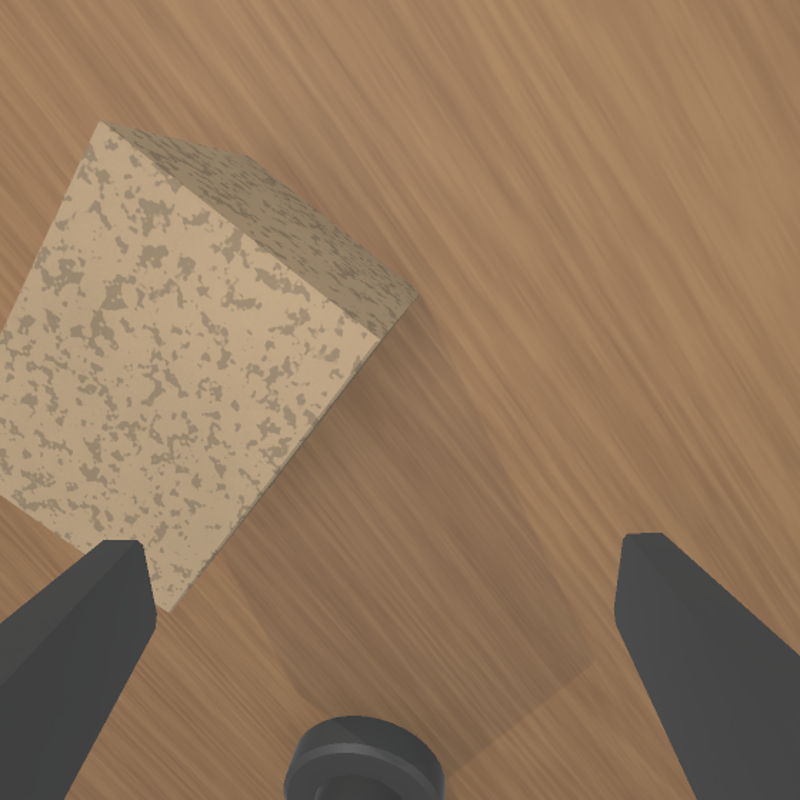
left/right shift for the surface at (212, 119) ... 7 cm to the left.
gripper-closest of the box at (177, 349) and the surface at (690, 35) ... The box.
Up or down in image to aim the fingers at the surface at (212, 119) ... Up.
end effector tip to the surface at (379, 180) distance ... 17 cm.
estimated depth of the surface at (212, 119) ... 22 cm.
